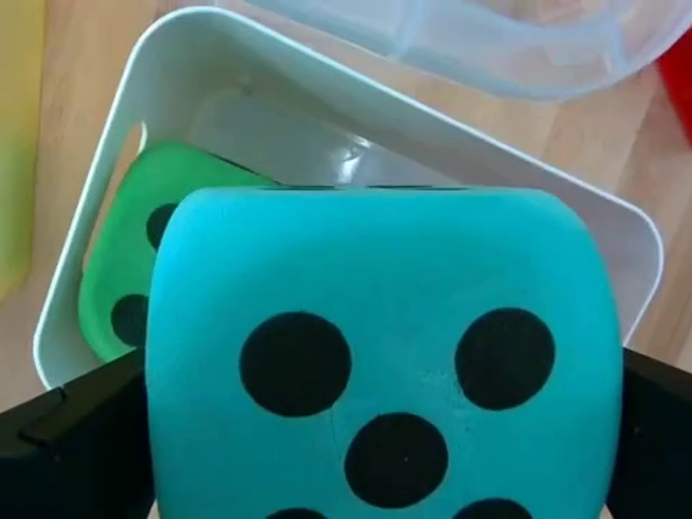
Is the white bin at (163, 72) farther from the left or right edge of the photo?
right
Which way should the camera pan to push the white bin at (163, 72) further from the centre of the view, left or right?
right
